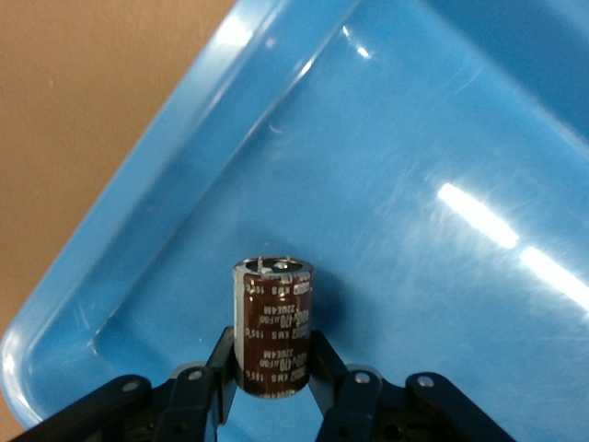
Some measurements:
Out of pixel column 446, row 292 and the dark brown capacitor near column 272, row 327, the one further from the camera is pixel column 446, row 292.
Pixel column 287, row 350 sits 12.5 centimeters from the camera.
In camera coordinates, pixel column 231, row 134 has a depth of 14.2 centimeters.
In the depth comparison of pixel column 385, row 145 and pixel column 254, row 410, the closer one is pixel column 385, row 145.
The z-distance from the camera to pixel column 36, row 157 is 16.7 centimeters.
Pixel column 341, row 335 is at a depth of 15.9 centimeters.
